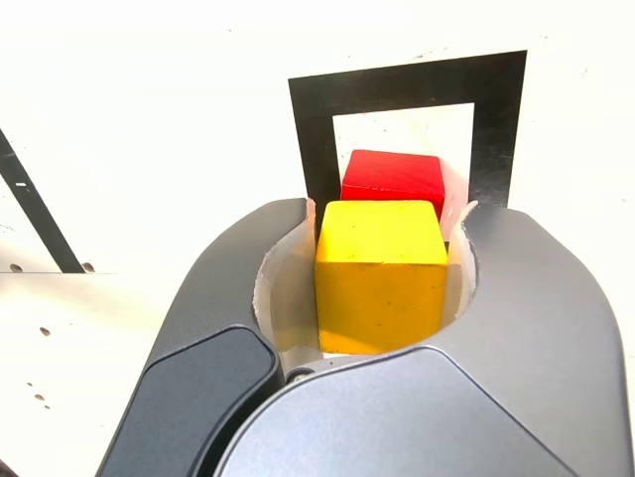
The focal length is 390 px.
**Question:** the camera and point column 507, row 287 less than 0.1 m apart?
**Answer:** yes

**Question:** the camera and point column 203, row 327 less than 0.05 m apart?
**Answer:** no

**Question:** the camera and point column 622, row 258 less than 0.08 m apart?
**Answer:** no

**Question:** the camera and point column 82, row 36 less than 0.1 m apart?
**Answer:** no

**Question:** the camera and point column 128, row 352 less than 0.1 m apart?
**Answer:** no

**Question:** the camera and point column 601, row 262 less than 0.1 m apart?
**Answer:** no

